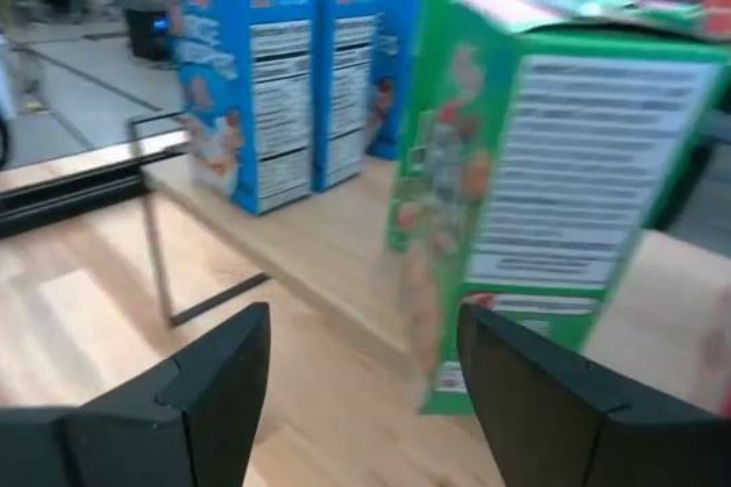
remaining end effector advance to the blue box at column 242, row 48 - 13 centimeters
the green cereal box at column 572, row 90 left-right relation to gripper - right
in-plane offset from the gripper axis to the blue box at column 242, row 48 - left by 5 centimeters; up by 7 centimeters
